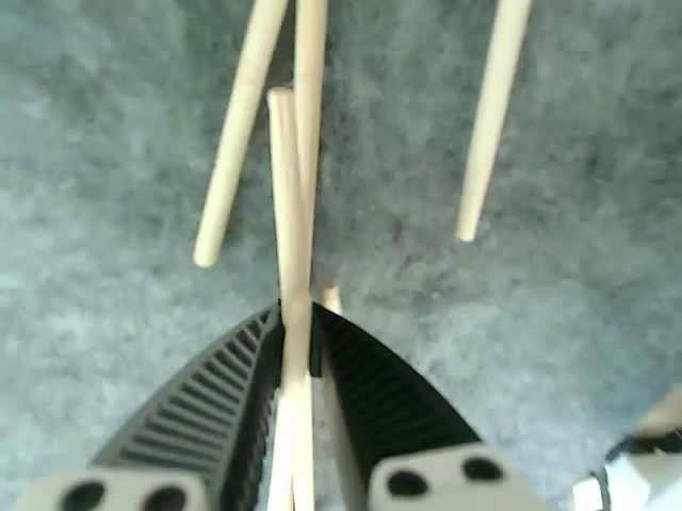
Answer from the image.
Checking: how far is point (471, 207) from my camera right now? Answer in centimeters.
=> Approximately 12.6 cm.
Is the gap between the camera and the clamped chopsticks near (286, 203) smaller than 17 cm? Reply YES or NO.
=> YES.
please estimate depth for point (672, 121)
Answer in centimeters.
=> Approximately 12.4 cm.
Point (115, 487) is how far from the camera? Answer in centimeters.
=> Approximately 7.1 cm.
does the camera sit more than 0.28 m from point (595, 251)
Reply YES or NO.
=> NO.
